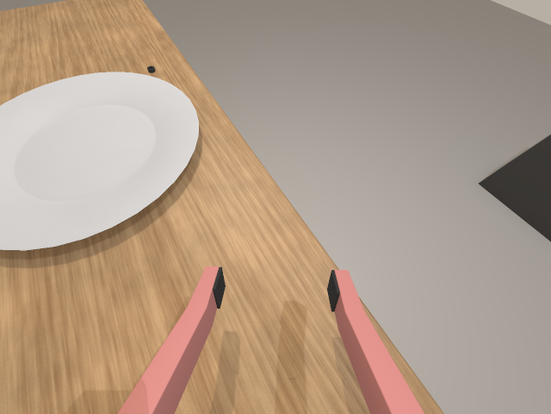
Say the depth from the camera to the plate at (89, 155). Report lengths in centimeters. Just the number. 24.5
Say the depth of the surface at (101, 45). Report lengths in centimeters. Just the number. 36.4
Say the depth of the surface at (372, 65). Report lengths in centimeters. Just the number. 198.8
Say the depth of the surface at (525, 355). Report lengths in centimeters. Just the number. 92.6
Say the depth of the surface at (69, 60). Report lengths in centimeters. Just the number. 34.0
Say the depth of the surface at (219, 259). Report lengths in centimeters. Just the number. 19.7
